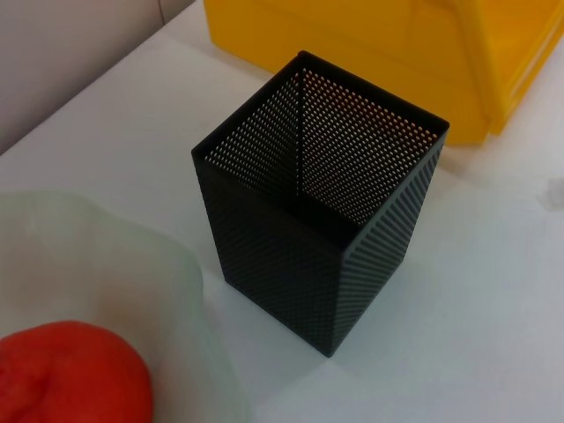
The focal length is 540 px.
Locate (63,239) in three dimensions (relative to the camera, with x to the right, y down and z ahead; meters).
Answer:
(-0.105, 0.013, 0.267)

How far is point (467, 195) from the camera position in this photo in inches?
12.63

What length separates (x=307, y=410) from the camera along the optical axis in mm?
257

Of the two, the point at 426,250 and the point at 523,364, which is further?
the point at 426,250

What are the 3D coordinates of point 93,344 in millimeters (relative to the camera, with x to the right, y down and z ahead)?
(-77, 56, 230)

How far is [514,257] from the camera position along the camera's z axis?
0.296m

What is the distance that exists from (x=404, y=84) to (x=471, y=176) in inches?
2.83

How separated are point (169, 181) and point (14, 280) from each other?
0.341 feet

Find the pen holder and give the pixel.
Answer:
(326, 229)

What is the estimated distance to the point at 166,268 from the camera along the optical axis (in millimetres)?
252

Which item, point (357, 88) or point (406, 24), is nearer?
point (357, 88)

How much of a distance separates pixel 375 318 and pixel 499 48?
22.3cm

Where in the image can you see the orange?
(70,374)

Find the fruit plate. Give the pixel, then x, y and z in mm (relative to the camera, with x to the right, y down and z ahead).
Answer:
(132,256), at (-69, 20, 257)

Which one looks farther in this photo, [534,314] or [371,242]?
[534,314]

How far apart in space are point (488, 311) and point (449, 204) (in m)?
0.068

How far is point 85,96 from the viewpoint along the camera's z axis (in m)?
0.378

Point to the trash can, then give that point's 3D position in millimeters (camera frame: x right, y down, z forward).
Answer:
[370, 44], at (52, -94, 300)

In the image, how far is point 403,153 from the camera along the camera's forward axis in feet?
0.769

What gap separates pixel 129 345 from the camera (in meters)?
0.255

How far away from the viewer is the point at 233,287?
293 mm
